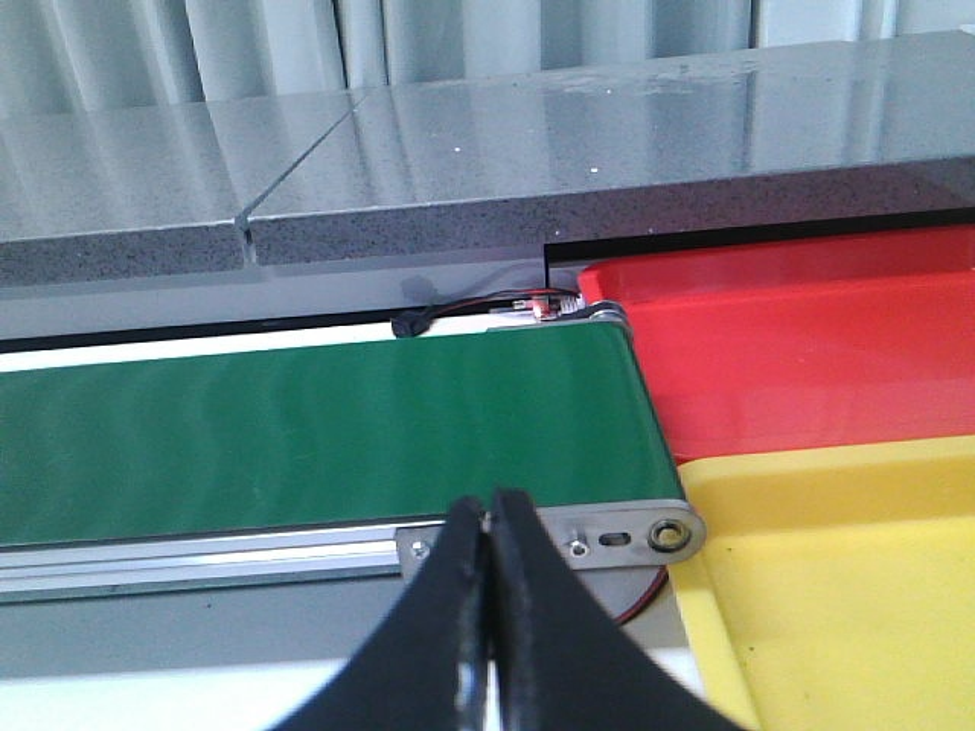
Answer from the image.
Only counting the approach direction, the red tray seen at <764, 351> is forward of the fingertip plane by 37 centimetres.
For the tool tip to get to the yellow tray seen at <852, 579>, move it 15 centimetres right, 14 centimetres down and 17 centimetres forward.
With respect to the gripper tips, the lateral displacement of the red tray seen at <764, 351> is 18 centimetres right.
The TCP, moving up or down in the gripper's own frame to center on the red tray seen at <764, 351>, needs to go 11 centimetres down.
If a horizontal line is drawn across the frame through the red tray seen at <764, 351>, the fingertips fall below it.
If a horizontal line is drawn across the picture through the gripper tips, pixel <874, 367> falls above it.
